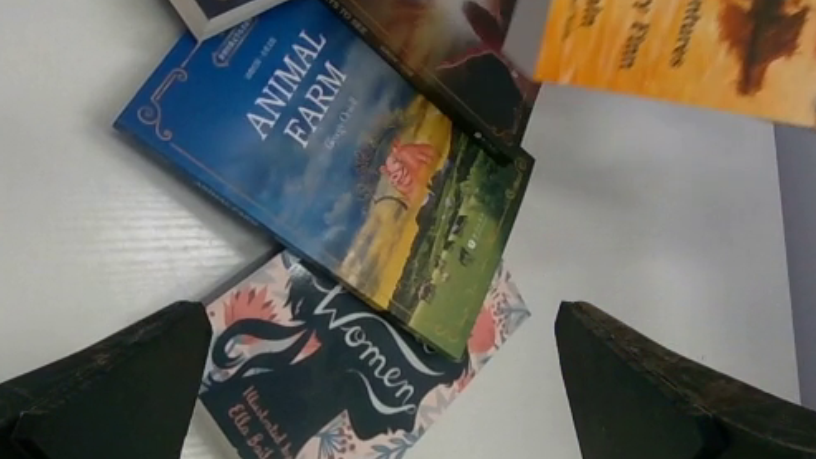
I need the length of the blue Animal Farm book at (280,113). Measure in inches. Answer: My estimate is 8.1 inches.
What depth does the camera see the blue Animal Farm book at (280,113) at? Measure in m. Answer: Approximately 0.315 metres.
